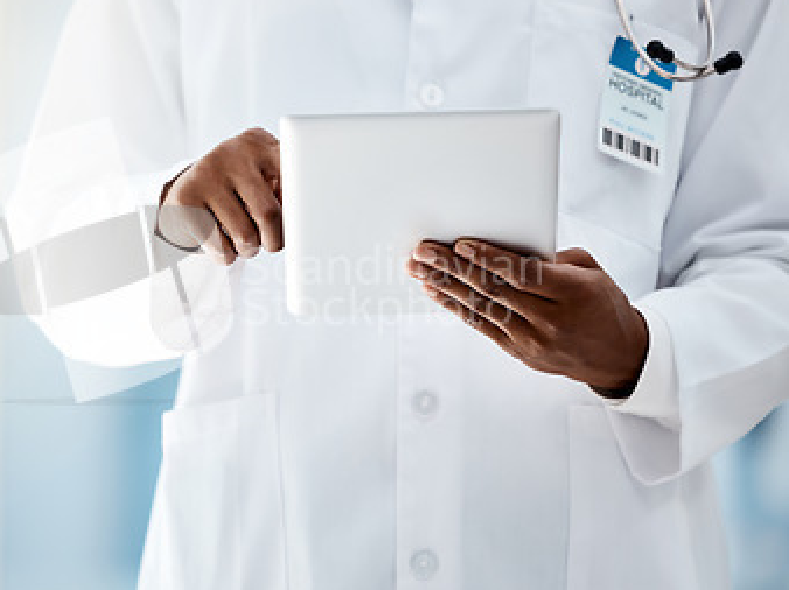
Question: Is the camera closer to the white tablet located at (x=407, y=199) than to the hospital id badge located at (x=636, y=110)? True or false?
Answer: true

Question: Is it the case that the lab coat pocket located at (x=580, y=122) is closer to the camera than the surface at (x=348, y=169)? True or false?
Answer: false

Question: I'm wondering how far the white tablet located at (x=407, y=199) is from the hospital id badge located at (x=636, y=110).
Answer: Straight line: 0.36 meters.

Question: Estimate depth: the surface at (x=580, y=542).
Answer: About 1.53 meters.

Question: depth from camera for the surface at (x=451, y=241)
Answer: The camera is 1.31 meters from the surface at (x=451, y=241).

